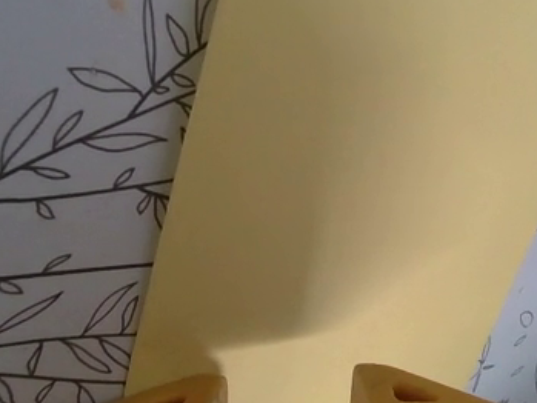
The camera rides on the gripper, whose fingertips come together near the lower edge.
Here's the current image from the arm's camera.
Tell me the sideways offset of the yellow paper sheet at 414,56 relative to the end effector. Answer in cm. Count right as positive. 1.8
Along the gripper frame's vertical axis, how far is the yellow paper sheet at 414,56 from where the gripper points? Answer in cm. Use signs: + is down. -5.0
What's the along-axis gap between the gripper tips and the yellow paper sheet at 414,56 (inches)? 0.5
